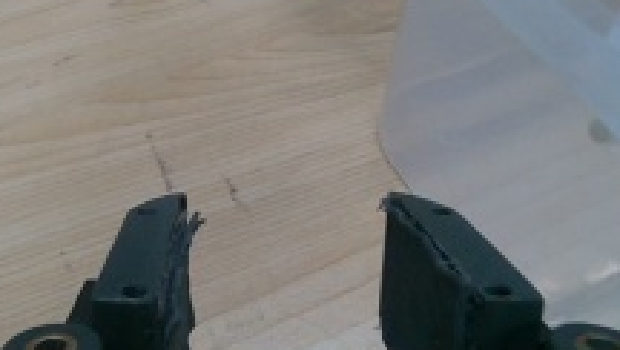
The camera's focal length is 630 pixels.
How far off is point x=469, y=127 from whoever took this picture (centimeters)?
18.9 cm

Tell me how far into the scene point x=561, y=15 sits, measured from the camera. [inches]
5.4 in

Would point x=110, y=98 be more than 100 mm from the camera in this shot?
Yes

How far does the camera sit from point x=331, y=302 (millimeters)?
203 mm

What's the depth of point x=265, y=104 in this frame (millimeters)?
252 mm

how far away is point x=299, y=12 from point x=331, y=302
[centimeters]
14.1 cm

